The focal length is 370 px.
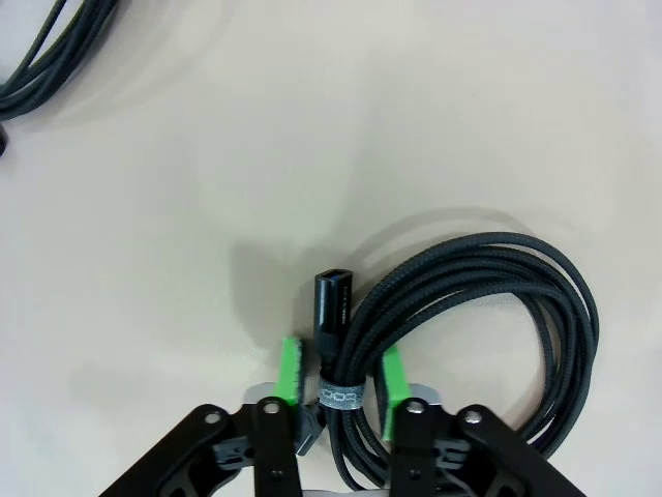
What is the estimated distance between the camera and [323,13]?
11.7 cm

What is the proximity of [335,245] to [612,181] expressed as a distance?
127 millimetres

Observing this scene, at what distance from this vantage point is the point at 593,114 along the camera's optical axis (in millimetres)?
123

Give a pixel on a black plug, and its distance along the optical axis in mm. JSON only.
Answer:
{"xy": [334, 299], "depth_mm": 135}

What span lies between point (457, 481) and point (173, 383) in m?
0.14

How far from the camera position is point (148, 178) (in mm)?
136

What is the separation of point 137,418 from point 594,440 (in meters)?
0.28

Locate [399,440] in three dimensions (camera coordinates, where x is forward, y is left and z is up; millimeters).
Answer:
(88, -17, -48)

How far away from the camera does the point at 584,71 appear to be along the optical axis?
118 mm

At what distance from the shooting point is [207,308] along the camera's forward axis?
0.15 metres

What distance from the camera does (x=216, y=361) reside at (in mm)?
160

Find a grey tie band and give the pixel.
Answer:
[338, 398]

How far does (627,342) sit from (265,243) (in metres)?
0.19

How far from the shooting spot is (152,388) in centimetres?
16.7

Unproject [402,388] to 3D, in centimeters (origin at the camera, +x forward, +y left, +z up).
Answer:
(11.1, -2.2, -4.2)

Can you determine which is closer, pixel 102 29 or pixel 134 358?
pixel 102 29

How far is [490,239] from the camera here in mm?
133

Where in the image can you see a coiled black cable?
[486, 311]

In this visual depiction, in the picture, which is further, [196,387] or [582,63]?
[196,387]
